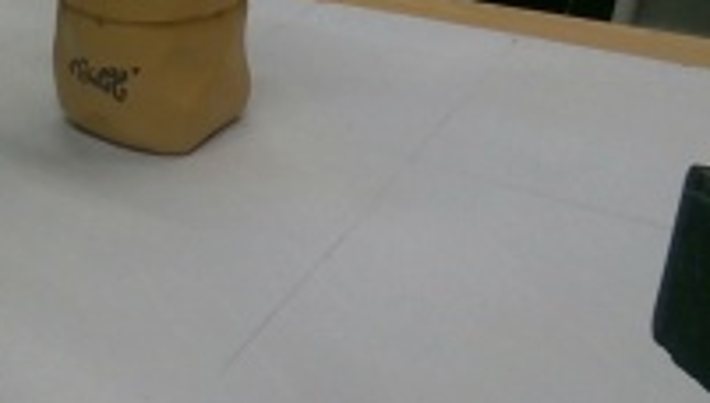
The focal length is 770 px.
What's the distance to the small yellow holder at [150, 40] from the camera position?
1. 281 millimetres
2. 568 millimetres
1. 281 millimetres
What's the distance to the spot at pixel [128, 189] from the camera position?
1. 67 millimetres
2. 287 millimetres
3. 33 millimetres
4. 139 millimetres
2. 287 millimetres
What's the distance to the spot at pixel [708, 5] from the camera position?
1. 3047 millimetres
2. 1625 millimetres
2. 1625 millimetres
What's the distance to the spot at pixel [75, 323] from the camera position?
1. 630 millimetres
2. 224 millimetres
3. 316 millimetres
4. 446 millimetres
2. 224 millimetres
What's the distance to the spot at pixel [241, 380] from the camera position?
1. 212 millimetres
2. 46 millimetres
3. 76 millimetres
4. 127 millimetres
1. 212 millimetres
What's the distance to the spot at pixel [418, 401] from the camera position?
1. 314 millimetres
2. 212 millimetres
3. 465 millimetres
2. 212 millimetres
